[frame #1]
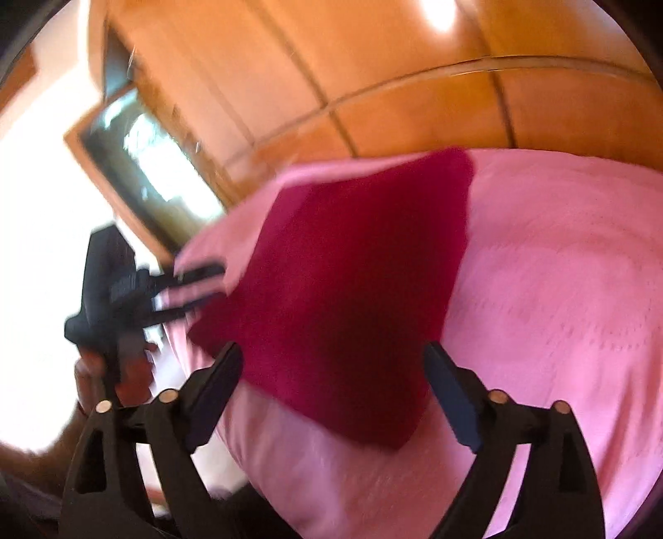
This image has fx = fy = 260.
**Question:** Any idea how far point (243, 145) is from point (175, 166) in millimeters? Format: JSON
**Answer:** {"estimate_mm": 2797}

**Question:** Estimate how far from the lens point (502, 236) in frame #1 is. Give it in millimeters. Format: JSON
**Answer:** {"estimate_mm": 224}

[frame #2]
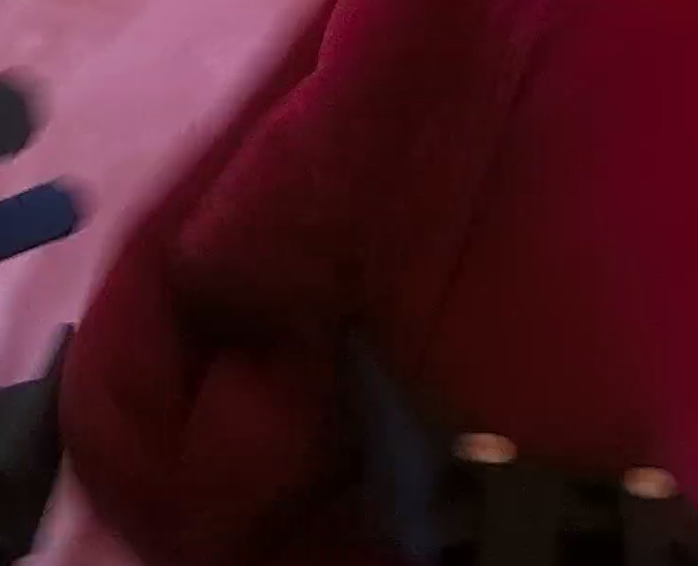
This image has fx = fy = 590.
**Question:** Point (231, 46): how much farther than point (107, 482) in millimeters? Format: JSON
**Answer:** {"estimate_mm": 241}

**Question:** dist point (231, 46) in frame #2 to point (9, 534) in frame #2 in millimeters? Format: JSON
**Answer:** {"estimate_mm": 347}

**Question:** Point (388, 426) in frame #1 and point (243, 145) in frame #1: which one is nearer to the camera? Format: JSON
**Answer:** {"estimate": "point (388, 426) in frame #1"}

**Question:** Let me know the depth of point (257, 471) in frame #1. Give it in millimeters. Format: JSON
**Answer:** {"estimate_mm": 182}

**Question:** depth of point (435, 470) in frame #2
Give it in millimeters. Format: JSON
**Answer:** {"estimate_mm": 81}

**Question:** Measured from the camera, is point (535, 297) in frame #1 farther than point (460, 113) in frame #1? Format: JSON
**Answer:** {"estimate": false}

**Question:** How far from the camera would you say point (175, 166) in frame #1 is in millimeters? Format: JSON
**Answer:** {"estimate_mm": 2769}

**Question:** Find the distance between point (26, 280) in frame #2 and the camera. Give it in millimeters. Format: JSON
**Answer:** {"estimate_mm": 283}

